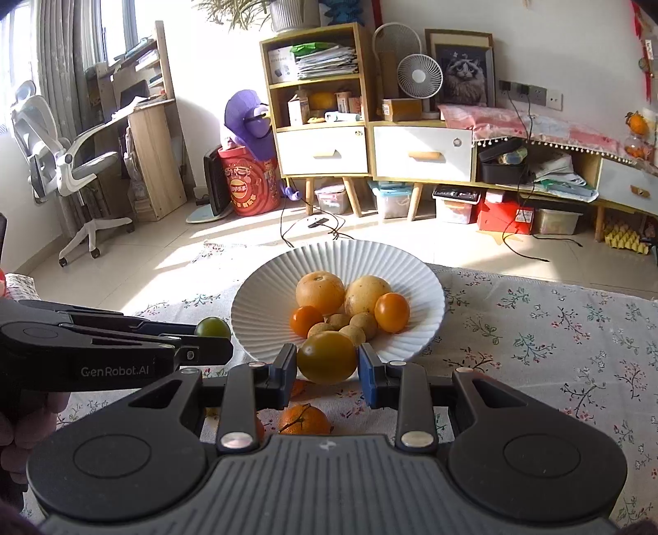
Out of the tomato located at <326, 357> and the white ribbed plate located at <263, 303>, closest to the camera is the tomato.
Of the pair the point at <437, 67> and the floral tablecloth located at <555, 338>, the one farther out is the point at <437, 67>.
The picture puts the large pale-orange citrus located at <320, 291> at a depth of 29.5 cm.
The range from the camera to the point at <322, 317> is 28.6 cm.
In this photo, of the point at <515, 405> and the point at <226, 234>, the one closer to the camera is the point at <515, 405>.
